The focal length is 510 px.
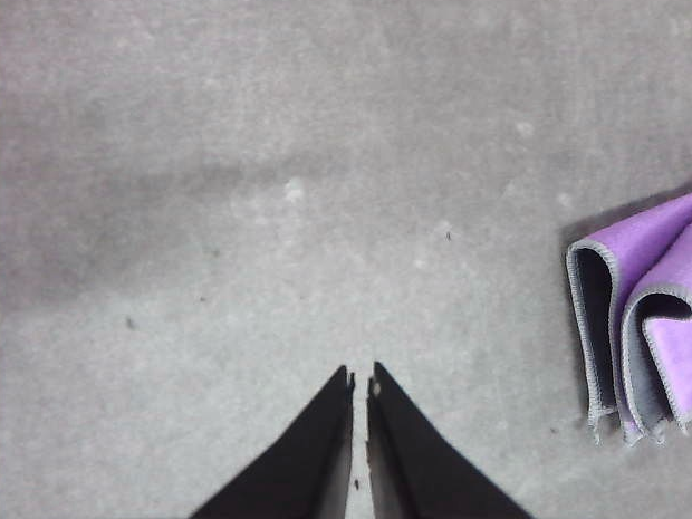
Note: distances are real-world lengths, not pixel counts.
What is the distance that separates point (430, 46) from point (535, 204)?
0.098 m

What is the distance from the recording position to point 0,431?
194mm

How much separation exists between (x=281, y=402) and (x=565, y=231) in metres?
0.175

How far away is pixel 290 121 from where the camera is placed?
0.227 m

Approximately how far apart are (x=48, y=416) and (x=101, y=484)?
0.113 ft

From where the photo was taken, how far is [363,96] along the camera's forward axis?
0.237 m

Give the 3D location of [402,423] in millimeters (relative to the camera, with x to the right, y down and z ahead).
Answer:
(11, 31, 95)

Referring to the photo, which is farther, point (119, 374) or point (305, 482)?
point (119, 374)

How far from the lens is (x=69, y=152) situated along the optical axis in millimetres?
200

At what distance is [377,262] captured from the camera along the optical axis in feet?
0.791

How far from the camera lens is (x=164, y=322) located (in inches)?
8.34

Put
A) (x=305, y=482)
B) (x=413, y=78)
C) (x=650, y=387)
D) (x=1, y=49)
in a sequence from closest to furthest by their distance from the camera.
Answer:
(x=305, y=482) < (x=1, y=49) < (x=413, y=78) < (x=650, y=387)

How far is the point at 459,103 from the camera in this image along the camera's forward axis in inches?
9.96

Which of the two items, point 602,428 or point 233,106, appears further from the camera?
point 602,428

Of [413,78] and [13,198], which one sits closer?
[13,198]

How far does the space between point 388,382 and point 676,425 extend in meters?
0.282

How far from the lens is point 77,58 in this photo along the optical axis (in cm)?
20.0

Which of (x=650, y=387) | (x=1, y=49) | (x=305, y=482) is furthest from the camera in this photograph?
(x=650, y=387)

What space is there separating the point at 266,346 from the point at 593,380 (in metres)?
0.182

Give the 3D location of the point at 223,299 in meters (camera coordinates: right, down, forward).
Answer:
(-0.052, 0.017, 0.219)

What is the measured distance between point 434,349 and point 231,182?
12.6cm

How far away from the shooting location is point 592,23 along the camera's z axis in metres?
0.278

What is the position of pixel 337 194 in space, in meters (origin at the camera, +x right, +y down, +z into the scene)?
(-0.004, -0.030, 0.234)
